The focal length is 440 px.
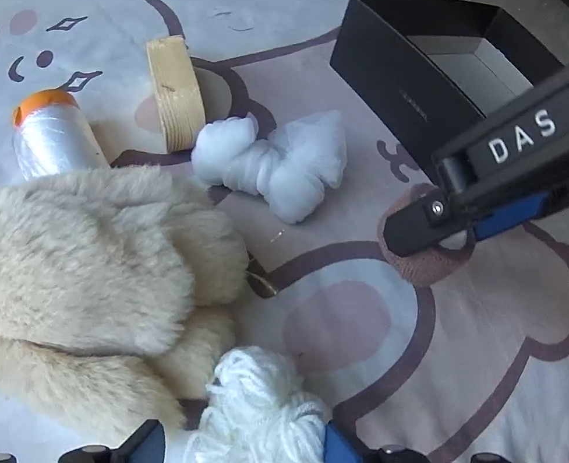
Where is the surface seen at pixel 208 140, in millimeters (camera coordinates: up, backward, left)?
(49, -225, 39)

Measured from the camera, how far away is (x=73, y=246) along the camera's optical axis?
14.4 centimetres

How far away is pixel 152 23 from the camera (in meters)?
0.337

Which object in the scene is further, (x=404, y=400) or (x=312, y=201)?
(x=312, y=201)

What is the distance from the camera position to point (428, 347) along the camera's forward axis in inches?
8.87

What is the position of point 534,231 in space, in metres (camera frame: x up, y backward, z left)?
(0.010, -0.293, -0.190)

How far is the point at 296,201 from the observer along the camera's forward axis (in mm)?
230

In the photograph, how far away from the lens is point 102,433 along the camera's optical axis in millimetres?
147

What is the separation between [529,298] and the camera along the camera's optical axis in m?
0.260

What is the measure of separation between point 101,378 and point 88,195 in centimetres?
7.7

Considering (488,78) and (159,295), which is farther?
(488,78)

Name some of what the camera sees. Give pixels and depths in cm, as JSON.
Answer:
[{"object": "cartoon-bear cloth", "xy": [506, 369], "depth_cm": 22.9}]

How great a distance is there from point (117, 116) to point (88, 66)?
0.225 ft

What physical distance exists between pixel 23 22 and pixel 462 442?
18.97 inches

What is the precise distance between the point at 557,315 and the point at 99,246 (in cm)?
28.6

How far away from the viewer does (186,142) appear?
0.243 metres

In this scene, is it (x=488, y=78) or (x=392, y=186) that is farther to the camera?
(x=488, y=78)

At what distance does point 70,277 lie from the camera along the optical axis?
139 mm
